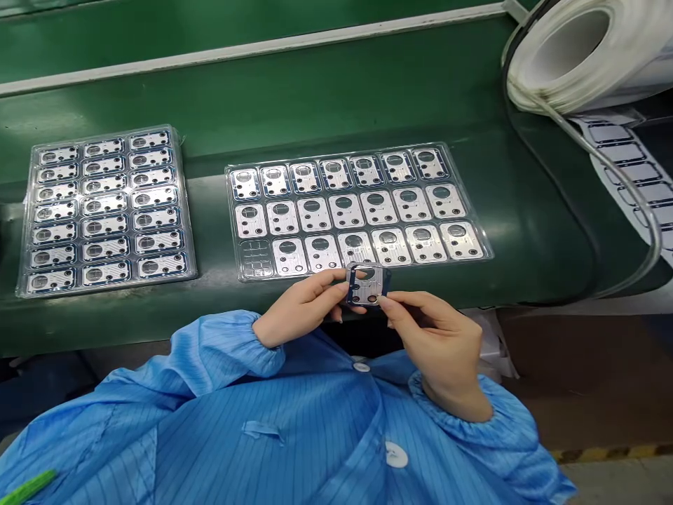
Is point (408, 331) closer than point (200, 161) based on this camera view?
Yes

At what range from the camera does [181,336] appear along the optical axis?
21.8cm

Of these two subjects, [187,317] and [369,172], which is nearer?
[187,317]

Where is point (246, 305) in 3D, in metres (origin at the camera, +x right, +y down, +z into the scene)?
(-0.111, 0.090, 0.264)

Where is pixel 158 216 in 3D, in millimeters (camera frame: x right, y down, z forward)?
(-237, -67, 248)

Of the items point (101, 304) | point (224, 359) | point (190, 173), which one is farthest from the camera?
point (190, 173)

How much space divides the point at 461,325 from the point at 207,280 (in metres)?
0.270

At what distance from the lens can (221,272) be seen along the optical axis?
0.266 m

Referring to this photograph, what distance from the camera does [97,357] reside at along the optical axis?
2.358ft

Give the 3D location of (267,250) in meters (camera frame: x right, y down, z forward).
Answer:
(-0.092, -0.003, 0.289)

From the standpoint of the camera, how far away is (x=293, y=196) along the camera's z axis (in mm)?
317

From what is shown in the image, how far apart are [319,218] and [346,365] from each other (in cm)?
26.7

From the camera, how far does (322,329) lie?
1.257ft

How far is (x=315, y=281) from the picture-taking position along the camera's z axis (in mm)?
239

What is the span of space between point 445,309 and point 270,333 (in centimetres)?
16.1

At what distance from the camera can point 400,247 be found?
334 mm

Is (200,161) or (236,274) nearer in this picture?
(236,274)

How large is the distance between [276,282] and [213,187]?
0.672ft

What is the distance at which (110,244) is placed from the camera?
224 millimetres

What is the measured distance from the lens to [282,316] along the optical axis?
0.209 m

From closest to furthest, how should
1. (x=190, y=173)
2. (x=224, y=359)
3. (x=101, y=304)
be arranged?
(x=224, y=359) → (x=101, y=304) → (x=190, y=173)

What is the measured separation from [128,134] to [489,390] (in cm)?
64.1

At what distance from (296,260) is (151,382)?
23.7 cm
